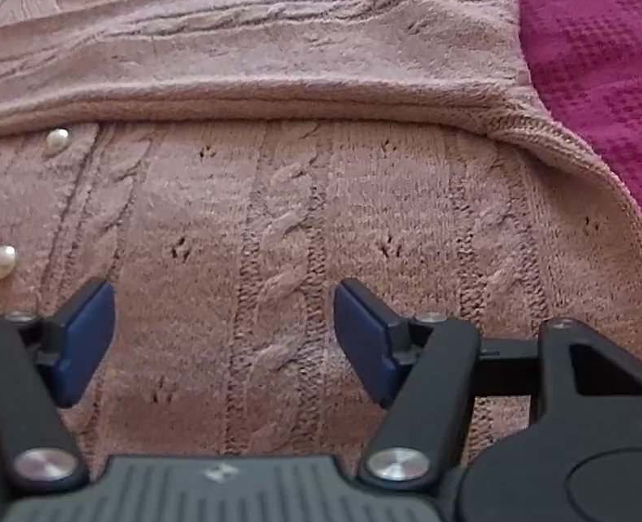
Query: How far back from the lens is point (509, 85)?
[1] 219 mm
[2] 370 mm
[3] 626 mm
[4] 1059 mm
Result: 1
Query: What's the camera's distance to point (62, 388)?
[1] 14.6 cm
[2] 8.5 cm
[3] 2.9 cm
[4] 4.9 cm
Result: 2
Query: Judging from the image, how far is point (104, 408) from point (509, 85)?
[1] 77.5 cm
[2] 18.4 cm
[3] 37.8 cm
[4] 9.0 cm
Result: 2
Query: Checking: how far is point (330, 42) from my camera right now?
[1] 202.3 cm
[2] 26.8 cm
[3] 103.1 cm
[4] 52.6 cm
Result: 2
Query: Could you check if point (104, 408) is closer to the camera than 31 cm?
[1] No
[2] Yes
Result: 2
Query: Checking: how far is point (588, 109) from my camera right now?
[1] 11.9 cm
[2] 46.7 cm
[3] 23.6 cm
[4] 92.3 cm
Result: 3
